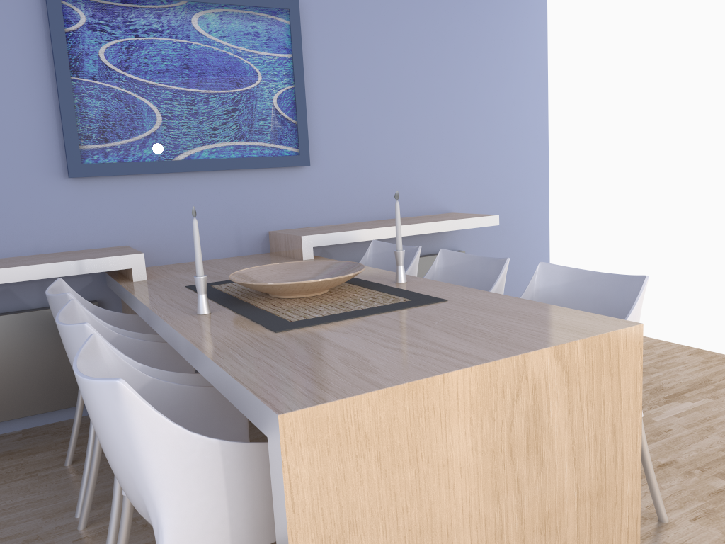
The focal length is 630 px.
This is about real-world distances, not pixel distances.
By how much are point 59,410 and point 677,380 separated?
3124 millimetres

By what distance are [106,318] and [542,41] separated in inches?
135

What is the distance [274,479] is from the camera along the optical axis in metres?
1.20

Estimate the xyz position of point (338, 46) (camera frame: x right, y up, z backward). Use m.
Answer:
(-0.14, 1.31, -3.64)

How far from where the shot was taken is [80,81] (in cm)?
295

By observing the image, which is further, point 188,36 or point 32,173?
point 188,36

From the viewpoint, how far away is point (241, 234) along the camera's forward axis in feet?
11.4

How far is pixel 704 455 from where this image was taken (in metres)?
2.40

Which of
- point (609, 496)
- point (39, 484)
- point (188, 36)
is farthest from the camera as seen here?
point (188, 36)

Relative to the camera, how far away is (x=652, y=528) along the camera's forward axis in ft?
6.41

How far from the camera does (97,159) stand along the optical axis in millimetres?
3021

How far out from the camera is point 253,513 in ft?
4.27

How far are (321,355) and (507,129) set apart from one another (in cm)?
326

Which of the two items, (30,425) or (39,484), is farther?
(30,425)

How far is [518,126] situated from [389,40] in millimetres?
1149

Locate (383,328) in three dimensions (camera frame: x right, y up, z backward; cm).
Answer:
(6, -15, -172)

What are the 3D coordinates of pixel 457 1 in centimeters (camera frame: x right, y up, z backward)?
(61, 173, -401)

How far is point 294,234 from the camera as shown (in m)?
3.30

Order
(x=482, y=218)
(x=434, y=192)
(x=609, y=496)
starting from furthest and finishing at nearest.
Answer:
(x=434, y=192), (x=482, y=218), (x=609, y=496)

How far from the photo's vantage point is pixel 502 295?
6.73 feet

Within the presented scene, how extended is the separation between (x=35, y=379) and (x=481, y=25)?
3362 mm

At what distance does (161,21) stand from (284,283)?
181 cm

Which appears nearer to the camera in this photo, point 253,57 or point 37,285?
point 37,285
